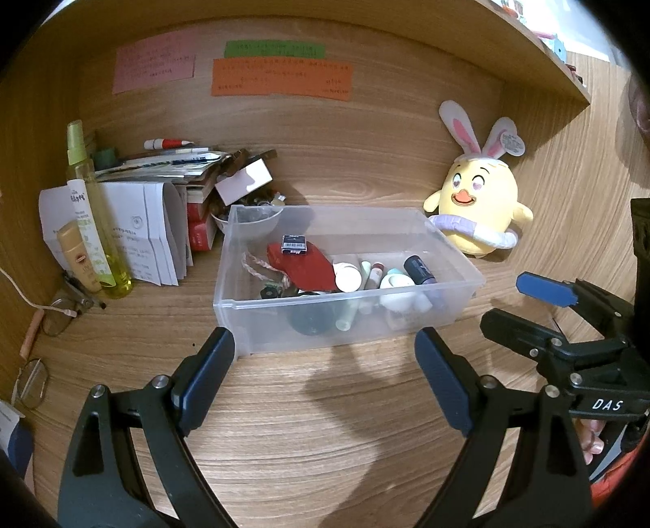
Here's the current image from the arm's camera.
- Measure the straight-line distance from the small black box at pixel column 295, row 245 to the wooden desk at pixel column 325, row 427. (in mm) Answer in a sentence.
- Going straight from the small black box at pixel column 295, row 245 to the wooden desk at pixel column 325, row 427 covers 193 millimeters.
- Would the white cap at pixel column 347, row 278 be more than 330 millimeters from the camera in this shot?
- no
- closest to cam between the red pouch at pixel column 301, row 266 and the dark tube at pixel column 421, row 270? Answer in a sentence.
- Between the red pouch at pixel column 301, row 266 and the dark tube at pixel column 421, row 270, the lens is nearest to the red pouch.
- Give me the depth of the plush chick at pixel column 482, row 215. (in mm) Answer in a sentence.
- The plush chick at pixel column 482, row 215 has a depth from the camera of 327 millimeters.
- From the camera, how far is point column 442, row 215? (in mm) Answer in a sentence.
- From the viewpoint of this photo, point column 442, row 215 is 371 millimeters away.
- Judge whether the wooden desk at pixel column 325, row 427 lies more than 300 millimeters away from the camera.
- no
